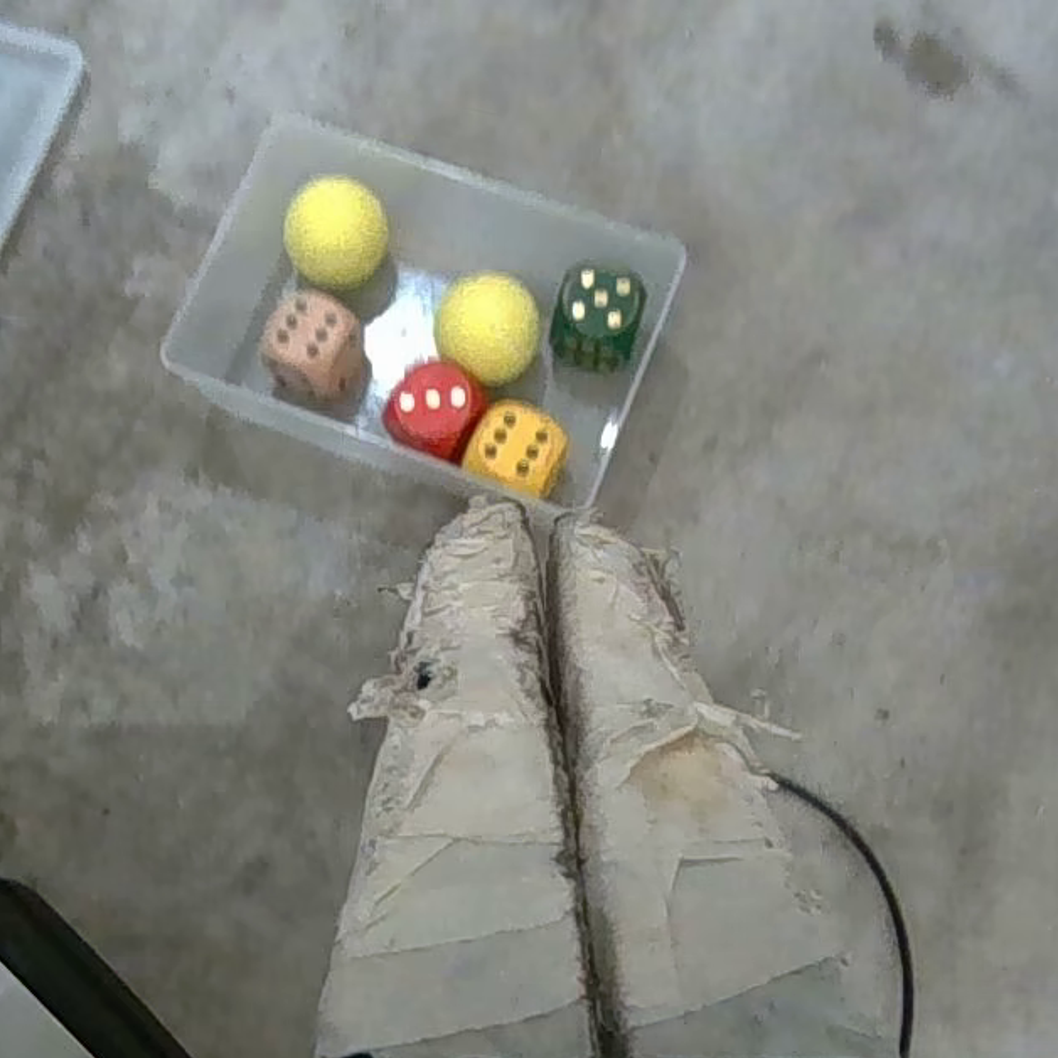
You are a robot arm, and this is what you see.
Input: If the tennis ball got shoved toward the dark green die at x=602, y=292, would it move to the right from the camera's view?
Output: Yes
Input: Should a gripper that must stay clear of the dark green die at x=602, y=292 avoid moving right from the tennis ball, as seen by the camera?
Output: Yes
